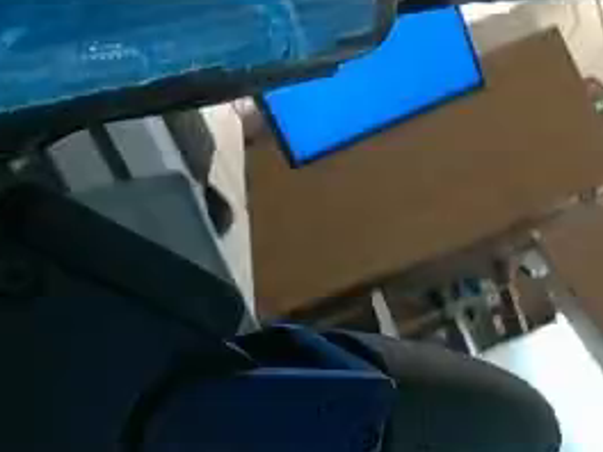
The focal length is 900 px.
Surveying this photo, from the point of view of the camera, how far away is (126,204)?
103.9 cm

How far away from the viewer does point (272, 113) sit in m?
1.382

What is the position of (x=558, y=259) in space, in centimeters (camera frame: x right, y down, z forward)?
(102.2, 13.2, 348.0)

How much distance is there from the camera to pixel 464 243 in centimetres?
432.7

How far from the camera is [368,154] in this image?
466.1 centimetres

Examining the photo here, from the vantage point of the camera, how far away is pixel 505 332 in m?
3.886

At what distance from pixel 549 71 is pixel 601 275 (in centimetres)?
176.7

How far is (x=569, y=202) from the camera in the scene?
432.6cm

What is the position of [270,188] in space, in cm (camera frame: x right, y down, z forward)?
(-14.9, -19.5, 469.8)

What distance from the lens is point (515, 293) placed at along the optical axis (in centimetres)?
403.8

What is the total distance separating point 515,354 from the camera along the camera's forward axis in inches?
141.53

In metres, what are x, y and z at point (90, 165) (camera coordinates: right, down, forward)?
(-0.273, -0.079, 1.207)

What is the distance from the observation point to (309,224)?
179.35 inches
